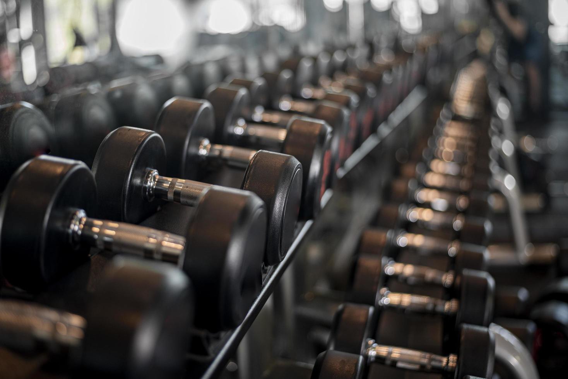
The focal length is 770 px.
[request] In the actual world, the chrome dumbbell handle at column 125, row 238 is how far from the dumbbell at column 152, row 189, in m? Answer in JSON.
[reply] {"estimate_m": 0.128}
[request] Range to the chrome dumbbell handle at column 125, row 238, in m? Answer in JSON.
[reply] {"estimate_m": 0.855}
